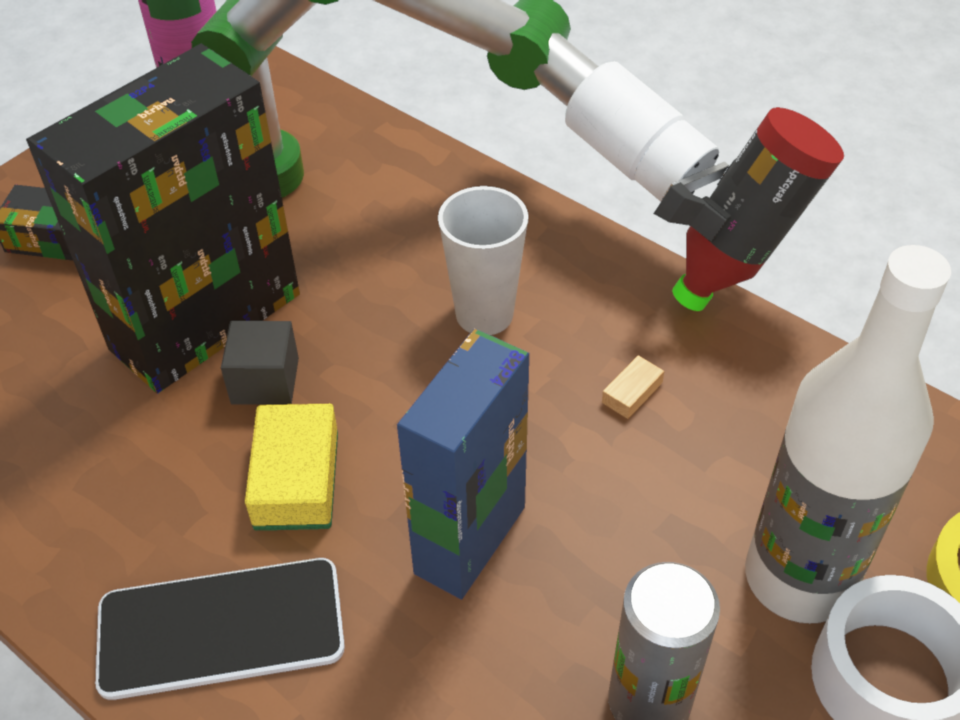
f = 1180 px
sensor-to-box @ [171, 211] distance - 83 cm
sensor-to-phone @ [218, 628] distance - 79 cm
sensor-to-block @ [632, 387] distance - 90 cm
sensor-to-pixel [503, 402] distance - 71 cm
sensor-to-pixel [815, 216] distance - 233 cm
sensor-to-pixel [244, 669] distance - 77 cm
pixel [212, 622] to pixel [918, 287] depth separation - 21 cm
